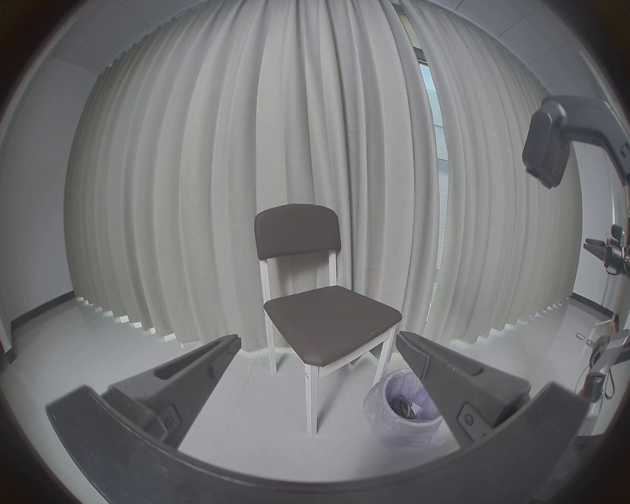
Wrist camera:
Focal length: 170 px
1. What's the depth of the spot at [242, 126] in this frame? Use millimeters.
Estimated at 638 millimeters.
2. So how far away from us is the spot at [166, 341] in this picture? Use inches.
I'd estimate 32.7 inches.
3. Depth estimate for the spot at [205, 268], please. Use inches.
30.7 inches or so.
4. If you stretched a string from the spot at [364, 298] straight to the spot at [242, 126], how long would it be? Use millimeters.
approx 918 millimeters
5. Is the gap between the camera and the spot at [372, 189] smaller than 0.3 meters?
No
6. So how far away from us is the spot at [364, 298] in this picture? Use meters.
The camera is 0.628 meters from the spot at [364, 298].
